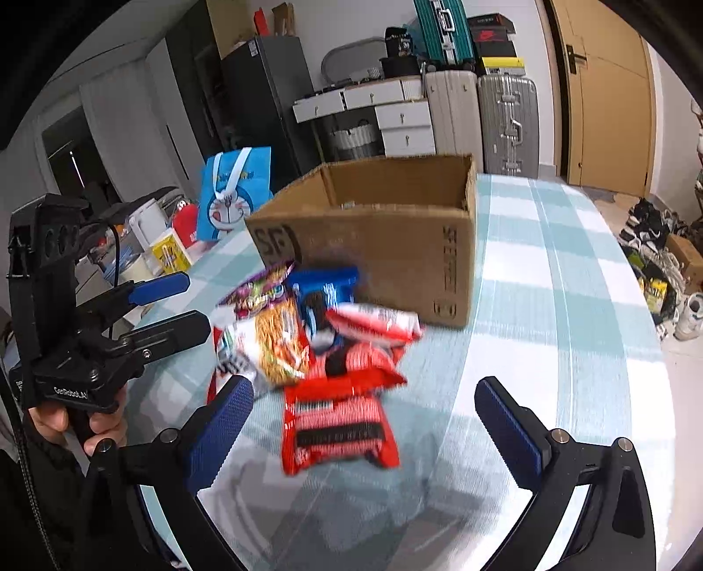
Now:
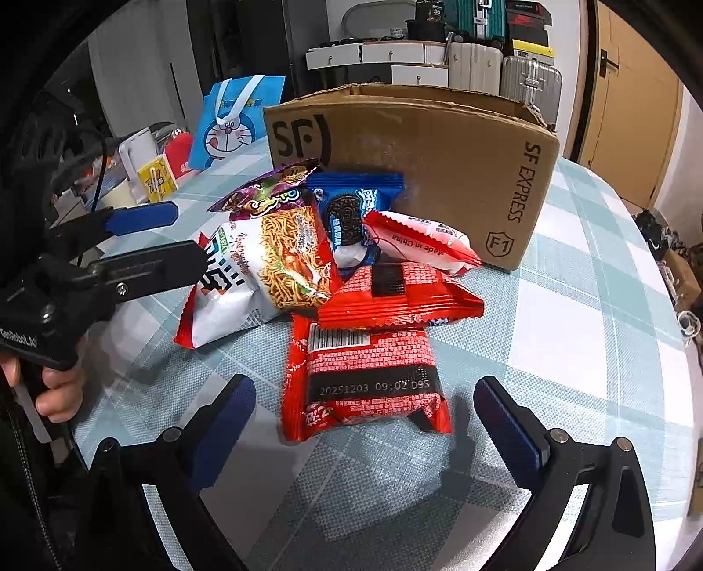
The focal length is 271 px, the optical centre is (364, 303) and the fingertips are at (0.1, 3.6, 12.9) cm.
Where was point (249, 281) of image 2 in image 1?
[251, 367]
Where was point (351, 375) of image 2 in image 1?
[320, 431]
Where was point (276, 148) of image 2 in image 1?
[261, 249]
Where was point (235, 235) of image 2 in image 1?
[237, 335]
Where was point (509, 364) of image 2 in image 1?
[454, 411]
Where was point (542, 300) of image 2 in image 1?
[493, 348]
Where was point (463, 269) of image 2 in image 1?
[401, 344]
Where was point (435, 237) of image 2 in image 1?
[376, 325]
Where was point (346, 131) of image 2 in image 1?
[308, 236]
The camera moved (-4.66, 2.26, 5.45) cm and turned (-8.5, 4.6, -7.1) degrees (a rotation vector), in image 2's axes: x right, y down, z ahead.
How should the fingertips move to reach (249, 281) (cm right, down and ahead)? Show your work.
Match in image 1: (251, 367)
Lens distortion: too large to triangulate
Depth: about 14.8 cm
Right of the camera: about -6.7 cm
Down from the camera: about -1.3 cm
Offset = (right, down, depth) - fingertips = (-6.7, -1.3, 14.8) - (0.1, 3.6, 12.9) = (-6.8, -4.9, 1.9) cm
Between the fingers? no
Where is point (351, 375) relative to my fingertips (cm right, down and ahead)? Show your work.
Match in image 1: (320, 431)
Lens distortion: too large to triangulate
Depth: about 12.0 cm
Right of the camera = (x - centre x) * depth / focal length = (351 - 364) * 12.0 / 271 = -0.6 cm
Down from the camera = (y - centre y) * depth / focal length = (375 - 303) * 12.0 / 271 = 3.2 cm
Offset = (right, down, depth) - fingertips = (-0.6, 3.2, 12.0) - (0.1, 3.6, 12.9) = (-0.7, -0.4, -0.9) cm
Between the fingers? yes
